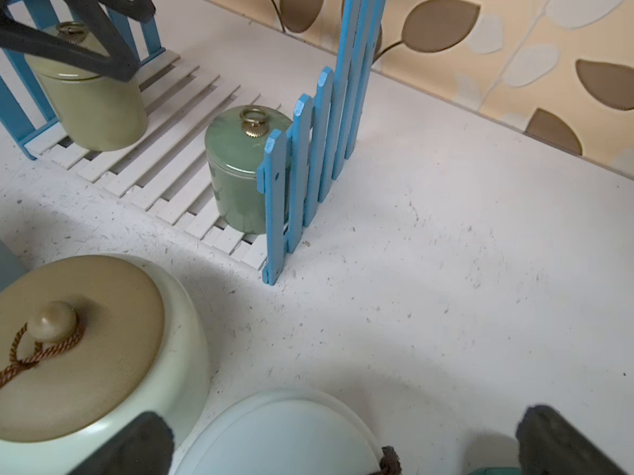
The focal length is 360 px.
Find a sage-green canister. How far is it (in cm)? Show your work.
Location: (239, 131)
Endpoints: (226, 221), (253, 105)
Size in pixels = √((253 - 226)² + (221 - 105)²) = 119 px
Real size ≈ 10.3 cm
Depth = focal length · real size / size in pixels = 360 · 10.3 / 119 = 31.2 cm
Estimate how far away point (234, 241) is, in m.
0.351
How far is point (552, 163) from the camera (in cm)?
53.0
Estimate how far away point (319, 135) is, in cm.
30.7
